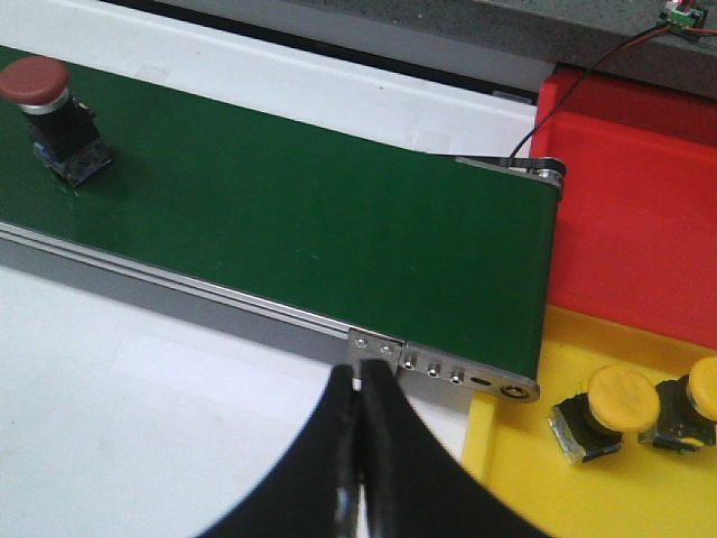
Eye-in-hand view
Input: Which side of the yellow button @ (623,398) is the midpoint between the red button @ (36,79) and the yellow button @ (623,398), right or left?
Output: Left
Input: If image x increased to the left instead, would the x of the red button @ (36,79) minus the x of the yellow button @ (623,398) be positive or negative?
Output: Positive
